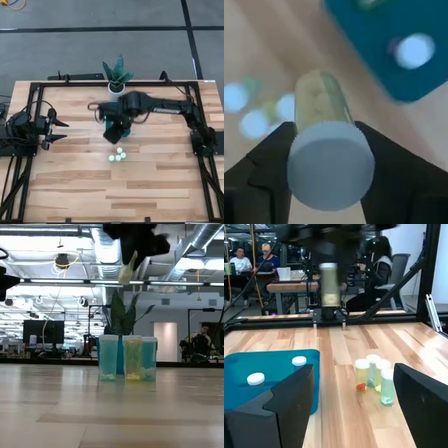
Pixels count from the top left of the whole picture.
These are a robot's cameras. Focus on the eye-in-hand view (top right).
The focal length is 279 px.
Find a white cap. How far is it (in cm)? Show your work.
Position in the image: (328, 164)
Edges: (330, 121), (330, 209)
Apparent size = 209 - 121 = 88 px
True size ≈ 2.6 cm
Depth = focal length × true size / apparent size = 279 × 2.6 / 88 = 8.2 cm
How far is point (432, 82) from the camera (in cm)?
23.3
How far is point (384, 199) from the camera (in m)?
0.07
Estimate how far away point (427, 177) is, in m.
0.06
